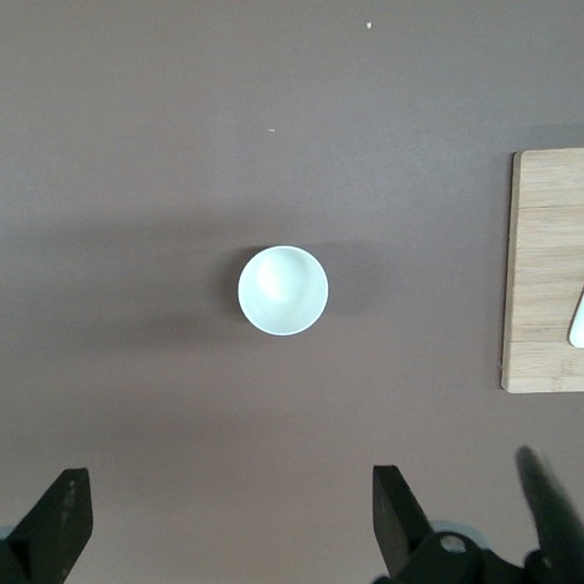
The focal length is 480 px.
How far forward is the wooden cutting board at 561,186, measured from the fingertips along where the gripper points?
292mm
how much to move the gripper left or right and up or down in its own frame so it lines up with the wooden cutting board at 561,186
right: 291mm; up: 131mm
